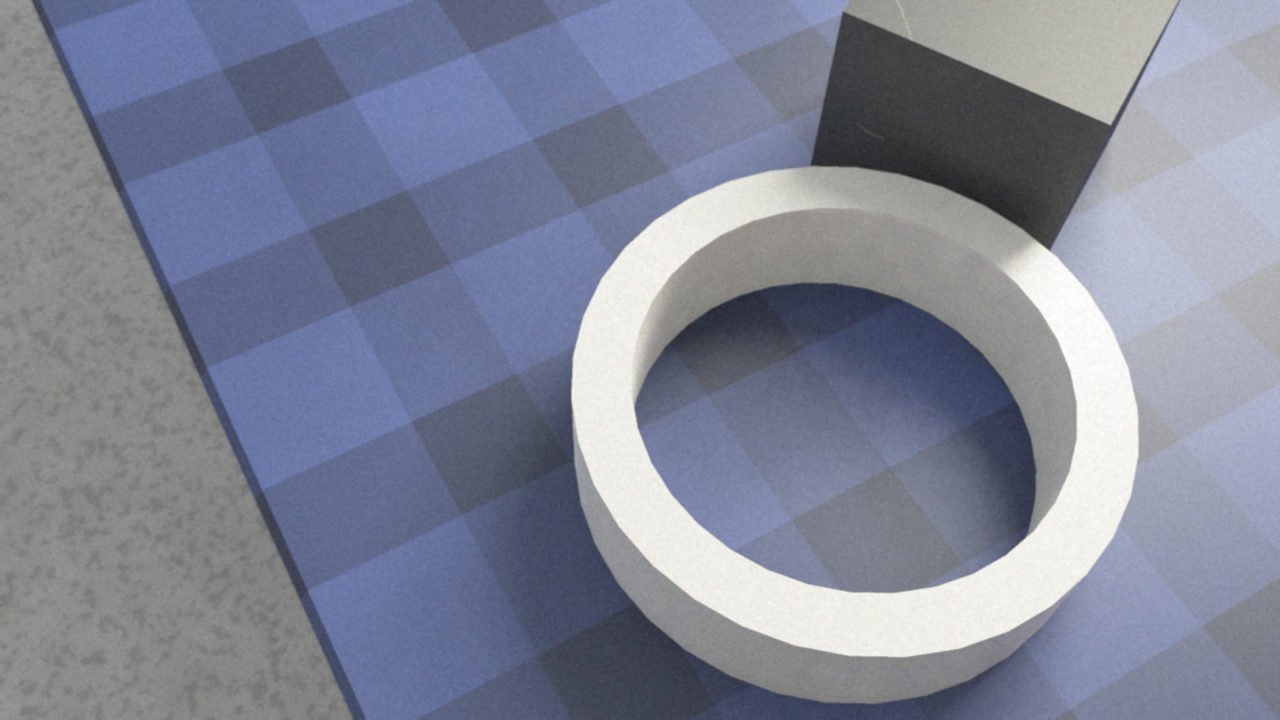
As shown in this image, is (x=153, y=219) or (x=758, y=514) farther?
(x=153, y=219)

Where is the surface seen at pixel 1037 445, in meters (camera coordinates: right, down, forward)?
(0.074, 0.016, 0.233)

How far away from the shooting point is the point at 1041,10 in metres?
0.23

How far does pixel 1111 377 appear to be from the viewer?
216 millimetres

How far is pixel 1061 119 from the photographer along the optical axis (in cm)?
21.6

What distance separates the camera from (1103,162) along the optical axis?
0.896ft

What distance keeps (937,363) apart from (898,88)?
5.4cm

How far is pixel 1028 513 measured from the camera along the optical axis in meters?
0.23

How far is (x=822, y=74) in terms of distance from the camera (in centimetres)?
28.5

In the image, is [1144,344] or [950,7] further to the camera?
[1144,344]

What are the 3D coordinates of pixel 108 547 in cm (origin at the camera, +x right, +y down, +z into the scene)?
(-48.4, 17.1, 114.3)

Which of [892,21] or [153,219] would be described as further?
[153,219]

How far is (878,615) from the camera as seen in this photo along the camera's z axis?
19.2 cm

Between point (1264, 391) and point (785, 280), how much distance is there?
0.10 meters

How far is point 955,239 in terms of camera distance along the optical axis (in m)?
0.23

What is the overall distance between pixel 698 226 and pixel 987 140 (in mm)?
55

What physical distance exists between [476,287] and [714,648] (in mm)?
90

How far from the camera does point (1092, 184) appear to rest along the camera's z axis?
270mm

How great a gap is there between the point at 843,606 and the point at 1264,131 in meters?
0.16

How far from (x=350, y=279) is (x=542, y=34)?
78mm

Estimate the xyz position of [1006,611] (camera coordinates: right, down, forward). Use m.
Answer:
(0.056, 0.039, 0.193)
